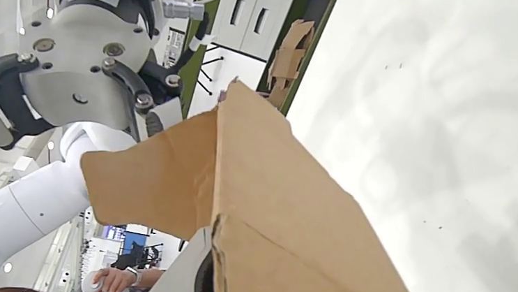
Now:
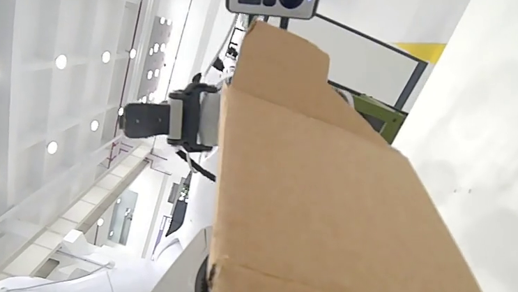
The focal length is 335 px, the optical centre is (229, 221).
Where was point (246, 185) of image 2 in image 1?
moved
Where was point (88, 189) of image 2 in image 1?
hidden
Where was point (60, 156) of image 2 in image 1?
out of view
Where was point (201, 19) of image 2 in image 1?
out of view
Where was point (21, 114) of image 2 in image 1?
out of view
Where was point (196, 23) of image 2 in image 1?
out of view
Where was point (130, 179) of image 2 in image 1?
hidden
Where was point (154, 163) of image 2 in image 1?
hidden
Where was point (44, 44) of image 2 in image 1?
out of view
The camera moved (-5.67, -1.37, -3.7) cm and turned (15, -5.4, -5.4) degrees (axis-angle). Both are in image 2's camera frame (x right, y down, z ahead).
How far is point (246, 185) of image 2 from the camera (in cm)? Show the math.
Same point in image 1: it moved, so can't triangulate
Depth by eye ≈ 8.6 cm
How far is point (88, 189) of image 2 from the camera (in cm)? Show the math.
Same point in image 1: hidden, so can't triangulate
Depth by eye ≈ 691.6 cm
